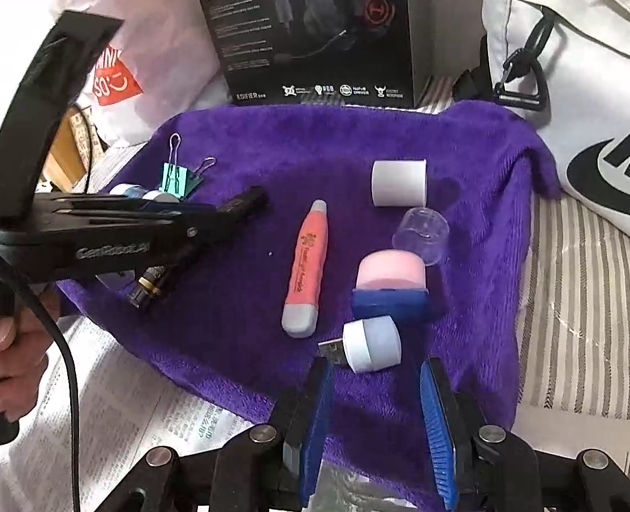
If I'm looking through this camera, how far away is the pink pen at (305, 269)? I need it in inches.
7.2 inches
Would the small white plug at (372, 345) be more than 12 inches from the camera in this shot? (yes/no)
no
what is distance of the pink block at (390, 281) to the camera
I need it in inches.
6.2 inches
